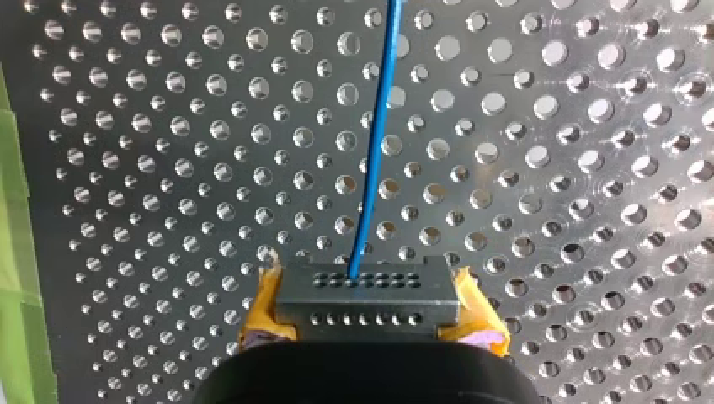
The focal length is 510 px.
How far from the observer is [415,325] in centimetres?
12.2

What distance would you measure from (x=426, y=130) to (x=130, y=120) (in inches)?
5.53

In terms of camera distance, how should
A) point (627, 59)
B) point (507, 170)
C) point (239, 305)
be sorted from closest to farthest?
point (627, 59) → point (507, 170) → point (239, 305)

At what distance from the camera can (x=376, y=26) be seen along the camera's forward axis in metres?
0.203

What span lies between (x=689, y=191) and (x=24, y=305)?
348 mm

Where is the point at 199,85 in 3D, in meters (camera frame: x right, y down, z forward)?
(-0.072, -0.059, 0.228)

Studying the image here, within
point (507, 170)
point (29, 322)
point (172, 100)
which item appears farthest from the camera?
point (29, 322)

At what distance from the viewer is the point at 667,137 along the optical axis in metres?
0.194

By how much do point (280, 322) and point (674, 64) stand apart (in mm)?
169

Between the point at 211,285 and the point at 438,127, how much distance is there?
5.65 inches

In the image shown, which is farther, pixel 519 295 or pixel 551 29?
pixel 519 295

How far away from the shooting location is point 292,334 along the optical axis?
0.123 meters

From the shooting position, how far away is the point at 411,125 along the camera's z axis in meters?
0.215

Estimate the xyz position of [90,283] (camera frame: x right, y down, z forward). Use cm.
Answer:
(-15.0, 3.8, 28.3)

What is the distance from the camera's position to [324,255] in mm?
245

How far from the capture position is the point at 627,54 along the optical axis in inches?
7.37

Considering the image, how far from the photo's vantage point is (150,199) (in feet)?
0.840

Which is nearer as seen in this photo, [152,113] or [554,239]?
[554,239]

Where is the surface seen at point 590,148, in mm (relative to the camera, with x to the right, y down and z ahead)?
(91, -27, 202)

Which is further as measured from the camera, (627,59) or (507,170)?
(507,170)

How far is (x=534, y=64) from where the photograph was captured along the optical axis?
0.640 feet

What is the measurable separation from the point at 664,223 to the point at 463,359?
0.161m

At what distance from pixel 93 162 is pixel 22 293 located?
0.106 m
